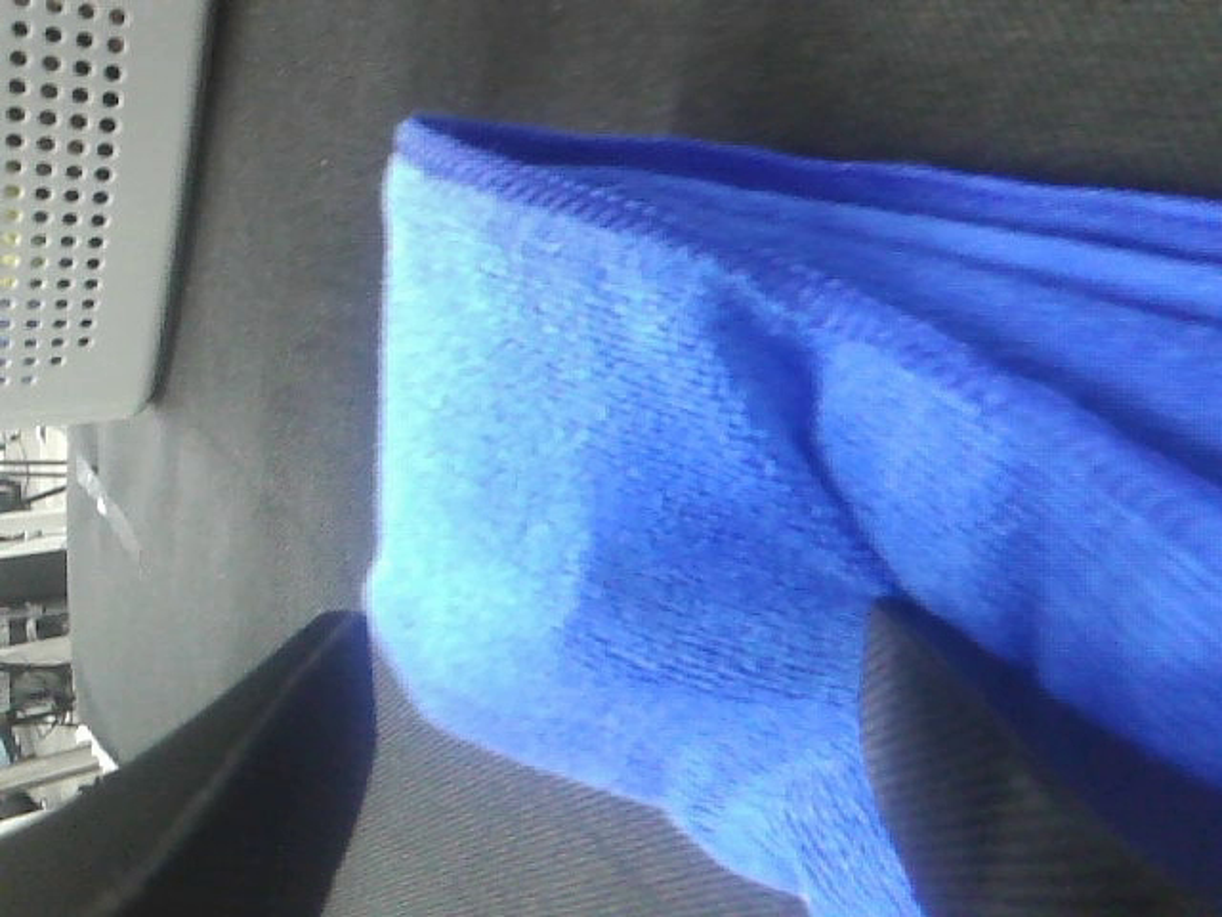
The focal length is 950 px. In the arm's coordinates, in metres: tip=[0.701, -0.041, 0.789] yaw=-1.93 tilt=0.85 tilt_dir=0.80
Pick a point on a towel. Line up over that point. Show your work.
Towel: at (632, 478)
Where the gripper would land: (693, 648)
Gap right in the image ≈ -0.007 m
Gap up in the image ≈ 0.023 m
Image right, in the arm's axes = (cos(yaw), sin(yaw)) = (cos(-1.93), sin(-1.93)) = (-0.352, -0.936)
Image up, in the arm's axes = (-sin(yaw), cos(yaw)) = (0.936, -0.352)
Move = gap right × image right + gap up × image up = -0.007 × (-0.352, -0.936) + 0.023 × (0.936, -0.352) = (0.024, -0.002) m
New position = tip + move = (0.701, -0.041) + (0.024, -0.002) = (0.725, -0.043) m
Length of the move = √(0.024² + (-0.002)²) = 0.024 m
Lined up before the move (within 0.02 m)? 0.024 ≥ 0.02, so no
